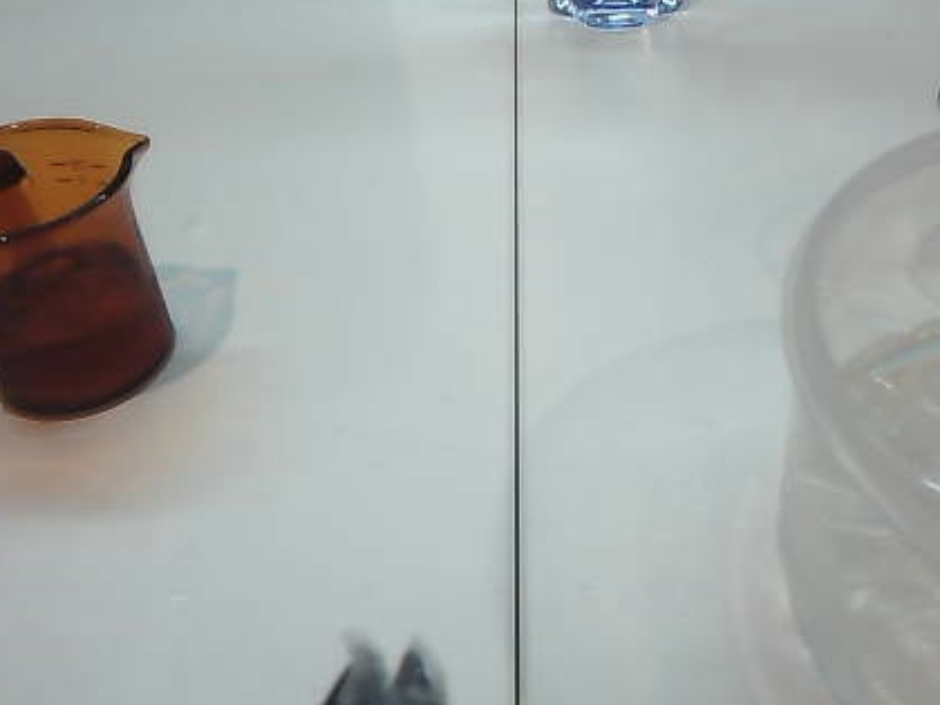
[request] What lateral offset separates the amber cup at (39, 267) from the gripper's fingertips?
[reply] Left by 10.4 centimeters.
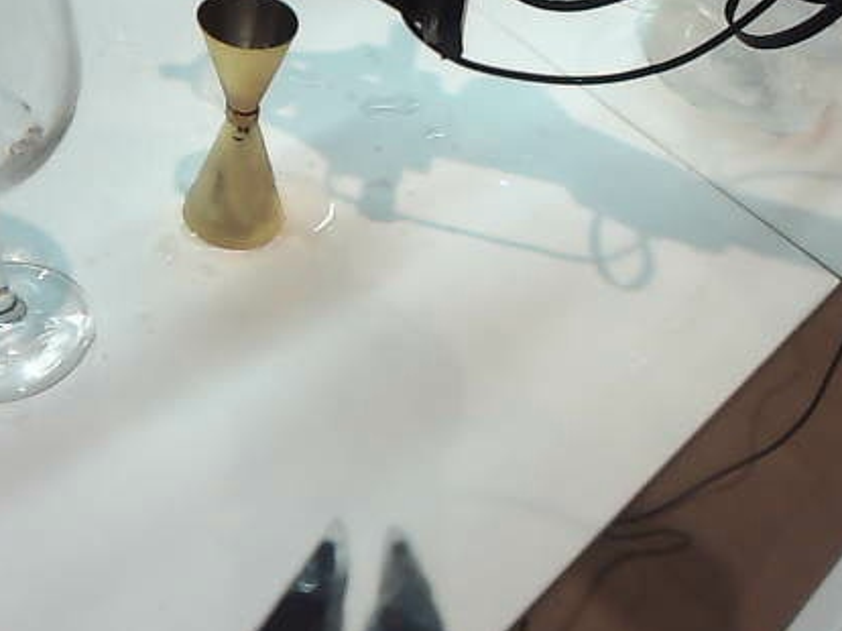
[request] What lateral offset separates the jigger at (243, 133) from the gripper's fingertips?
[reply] Left by 9.4 centimeters.
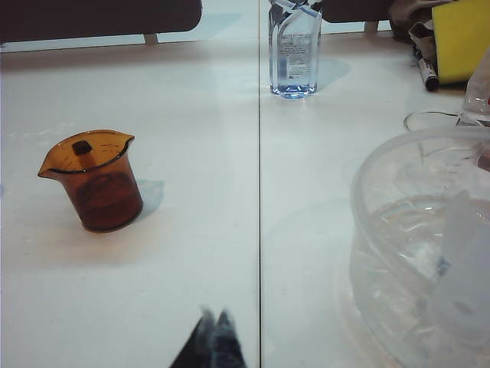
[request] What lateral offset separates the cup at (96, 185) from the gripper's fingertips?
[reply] Left by 10.5 centimeters.
